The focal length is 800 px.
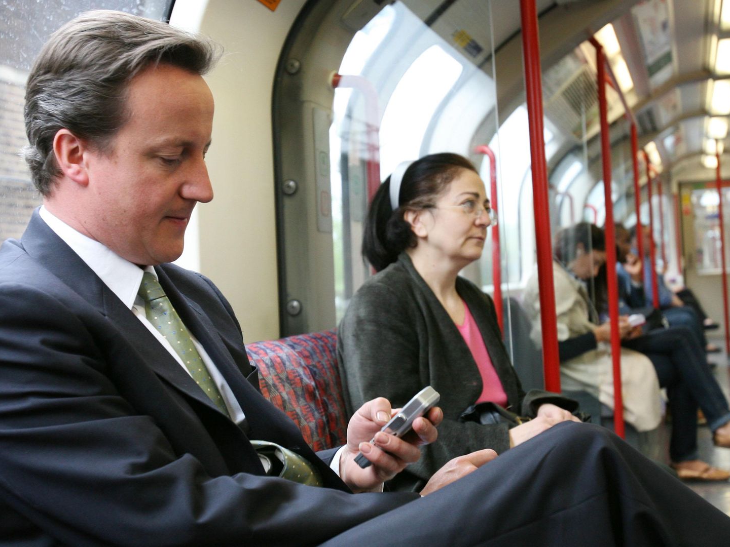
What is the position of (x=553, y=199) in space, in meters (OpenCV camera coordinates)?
(0.96, -0.38, 4.02)

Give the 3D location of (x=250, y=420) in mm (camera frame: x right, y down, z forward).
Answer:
(-211, 271, 1478)

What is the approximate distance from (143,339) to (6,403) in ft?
0.89

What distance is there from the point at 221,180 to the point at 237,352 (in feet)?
2.99

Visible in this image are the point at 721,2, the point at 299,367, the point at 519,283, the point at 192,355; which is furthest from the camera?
the point at 721,2

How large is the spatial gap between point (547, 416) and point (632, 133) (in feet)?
21.7

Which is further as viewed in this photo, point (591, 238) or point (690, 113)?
point (690, 113)

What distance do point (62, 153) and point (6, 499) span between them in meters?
0.54

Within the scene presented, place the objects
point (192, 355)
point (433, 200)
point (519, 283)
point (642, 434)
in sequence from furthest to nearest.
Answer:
point (642, 434) → point (519, 283) → point (433, 200) → point (192, 355)

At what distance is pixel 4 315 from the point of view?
1073 millimetres

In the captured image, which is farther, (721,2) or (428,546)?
(721,2)

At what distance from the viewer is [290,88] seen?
267cm

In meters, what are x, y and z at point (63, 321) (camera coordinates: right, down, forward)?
(-0.42, 0.07, 1.12)

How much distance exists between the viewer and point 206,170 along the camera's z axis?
1.37 meters

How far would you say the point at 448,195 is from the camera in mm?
2507

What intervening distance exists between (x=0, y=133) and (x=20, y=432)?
1031 mm

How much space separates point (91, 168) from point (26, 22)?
82 centimetres

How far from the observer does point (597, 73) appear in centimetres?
483

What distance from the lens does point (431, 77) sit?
290cm

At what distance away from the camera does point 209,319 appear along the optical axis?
1.59m

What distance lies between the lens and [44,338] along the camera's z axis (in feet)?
3.56

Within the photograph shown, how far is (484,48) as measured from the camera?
2878mm

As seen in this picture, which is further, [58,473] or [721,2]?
[721,2]
